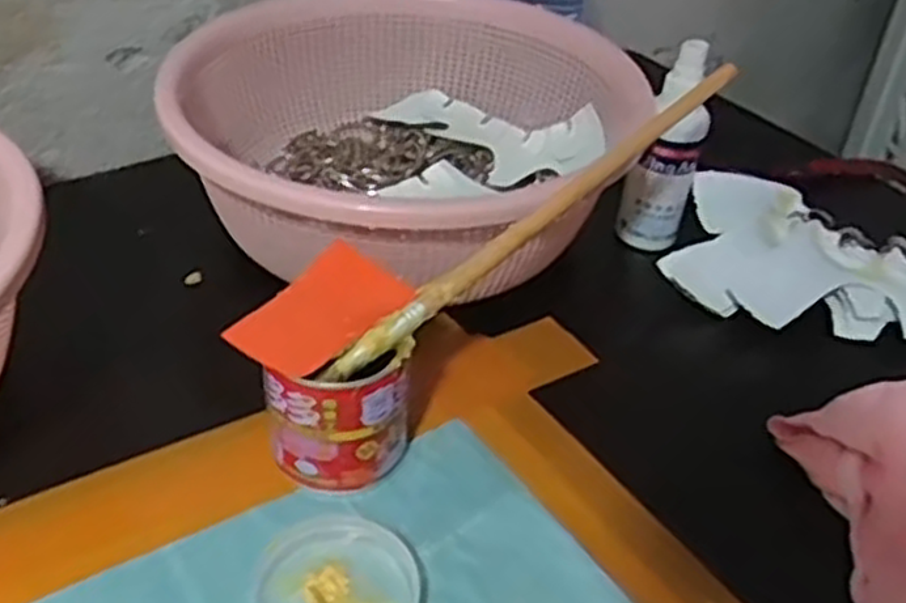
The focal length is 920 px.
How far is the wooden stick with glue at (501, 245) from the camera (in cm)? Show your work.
Edges: (326, 381), (736, 65)
Actual size ≈ 23.9 cm
Size in the image = sqrt((736 - 326)^2 + (381 - 65)^2) = 518 px
Depth = focal length * actual size / size in the image = 920 * 23.9 / 518 = 42.4 cm
